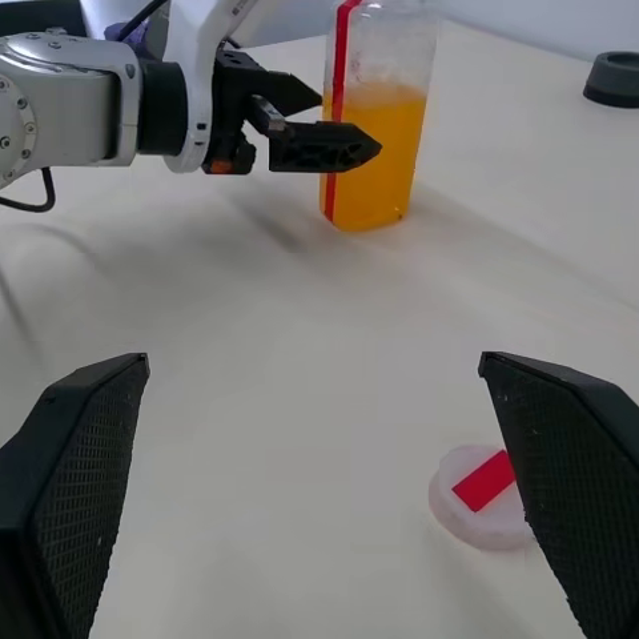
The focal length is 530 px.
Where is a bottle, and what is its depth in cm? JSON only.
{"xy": [382, 40], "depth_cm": 27.3}
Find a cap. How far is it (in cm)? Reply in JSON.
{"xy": [625, 80], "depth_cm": 47.7}
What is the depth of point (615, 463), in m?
0.066
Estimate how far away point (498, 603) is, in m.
0.170
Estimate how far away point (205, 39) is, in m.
0.245
